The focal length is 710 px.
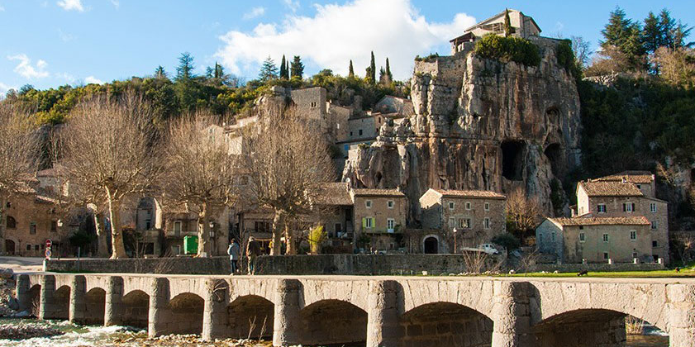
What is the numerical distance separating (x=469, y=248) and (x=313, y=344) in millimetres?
42817

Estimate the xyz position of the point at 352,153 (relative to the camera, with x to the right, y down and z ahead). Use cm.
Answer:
(53, -227, 7979)

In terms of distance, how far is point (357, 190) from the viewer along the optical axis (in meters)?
70.2

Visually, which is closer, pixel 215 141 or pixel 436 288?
pixel 436 288

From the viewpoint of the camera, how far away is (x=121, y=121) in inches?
1816

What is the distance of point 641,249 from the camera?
6292cm

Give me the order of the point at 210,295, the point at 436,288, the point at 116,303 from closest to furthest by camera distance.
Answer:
the point at 436,288
the point at 210,295
the point at 116,303

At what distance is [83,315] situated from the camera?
34.1 metres

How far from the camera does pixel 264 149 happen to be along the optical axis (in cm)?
5399

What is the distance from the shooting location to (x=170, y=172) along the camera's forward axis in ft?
166

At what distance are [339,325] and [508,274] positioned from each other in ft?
75.5

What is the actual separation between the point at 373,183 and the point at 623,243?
25.9 m

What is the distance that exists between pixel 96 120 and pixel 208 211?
31.6 ft

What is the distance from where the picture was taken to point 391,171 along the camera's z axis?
260ft

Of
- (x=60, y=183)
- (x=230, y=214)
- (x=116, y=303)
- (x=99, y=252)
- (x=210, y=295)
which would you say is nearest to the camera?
(x=210, y=295)

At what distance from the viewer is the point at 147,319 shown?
33.7 metres

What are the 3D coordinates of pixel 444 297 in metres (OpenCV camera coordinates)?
(2.70, 3.47, 20.26)

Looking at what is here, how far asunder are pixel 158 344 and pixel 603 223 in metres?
47.0

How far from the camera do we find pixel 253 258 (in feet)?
108

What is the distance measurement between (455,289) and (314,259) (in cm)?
3405

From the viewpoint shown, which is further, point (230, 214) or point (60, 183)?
point (230, 214)

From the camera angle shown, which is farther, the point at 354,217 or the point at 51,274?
the point at 354,217

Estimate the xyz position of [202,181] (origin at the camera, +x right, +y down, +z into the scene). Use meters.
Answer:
(-9.73, 0.53, 47.15)
